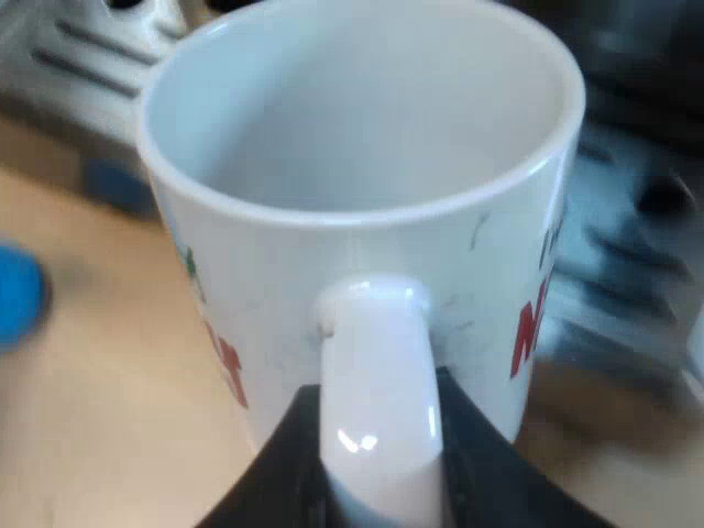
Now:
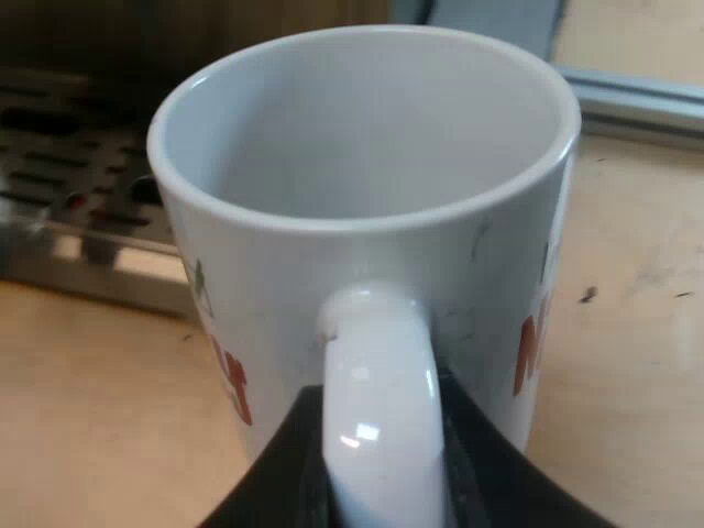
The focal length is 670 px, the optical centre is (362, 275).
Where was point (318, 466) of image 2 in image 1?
on the gripper
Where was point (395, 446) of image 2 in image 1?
moved
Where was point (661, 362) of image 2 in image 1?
out of view
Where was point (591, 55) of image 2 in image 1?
out of view
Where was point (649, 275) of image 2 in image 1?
out of view
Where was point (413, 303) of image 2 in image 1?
moved
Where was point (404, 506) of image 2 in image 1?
moved
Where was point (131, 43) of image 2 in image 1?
out of view
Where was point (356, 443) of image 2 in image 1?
moved
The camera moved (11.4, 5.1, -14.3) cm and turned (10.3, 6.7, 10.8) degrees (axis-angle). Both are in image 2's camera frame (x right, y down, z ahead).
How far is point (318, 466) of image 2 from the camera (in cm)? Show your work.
Match in image 1: it moves with the camera, so can't triangulate
Depth by eye ≈ 8.6 cm
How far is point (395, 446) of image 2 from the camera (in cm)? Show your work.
Match in image 1: it moved, so can't triangulate
Depth by eye ≈ 8.8 cm
